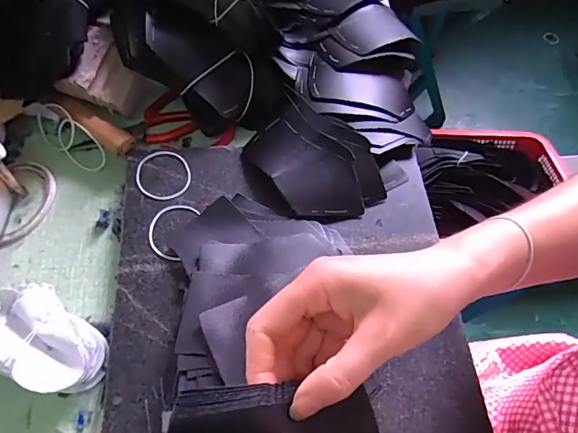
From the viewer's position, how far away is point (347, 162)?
0.426m

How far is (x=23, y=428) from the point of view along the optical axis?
14.22 inches

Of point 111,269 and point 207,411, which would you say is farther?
point 111,269

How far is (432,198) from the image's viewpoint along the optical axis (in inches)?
27.07

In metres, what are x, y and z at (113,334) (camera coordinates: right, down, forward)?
(-0.145, 0.098, 0.372)

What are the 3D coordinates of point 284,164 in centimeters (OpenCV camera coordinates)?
(-0.4, -5.1, 43.0)

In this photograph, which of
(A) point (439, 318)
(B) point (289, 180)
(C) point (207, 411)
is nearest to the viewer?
(C) point (207, 411)

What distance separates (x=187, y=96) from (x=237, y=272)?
0.665 ft

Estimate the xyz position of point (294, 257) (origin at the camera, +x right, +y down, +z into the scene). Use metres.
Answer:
(0.006, 0.036, 0.385)

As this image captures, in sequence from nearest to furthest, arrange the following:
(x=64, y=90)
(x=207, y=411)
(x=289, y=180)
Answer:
(x=207, y=411), (x=289, y=180), (x=64, y=90)

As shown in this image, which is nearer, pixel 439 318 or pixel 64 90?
pixel 439 318

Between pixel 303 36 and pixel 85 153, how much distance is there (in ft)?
0.916

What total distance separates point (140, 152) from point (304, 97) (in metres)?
0.182

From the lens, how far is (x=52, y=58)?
43.3cm

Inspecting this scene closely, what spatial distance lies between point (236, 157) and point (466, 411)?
1.039 ft

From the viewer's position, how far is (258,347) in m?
0.228

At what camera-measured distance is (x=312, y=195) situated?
1.390ft

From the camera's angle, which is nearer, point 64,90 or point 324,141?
point 324,141

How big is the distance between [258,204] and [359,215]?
0.324 ft

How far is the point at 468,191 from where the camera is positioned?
2.242 feet

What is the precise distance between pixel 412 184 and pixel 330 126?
10.5 cm

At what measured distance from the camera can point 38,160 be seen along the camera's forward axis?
1.595 feet

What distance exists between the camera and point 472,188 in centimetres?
68.5
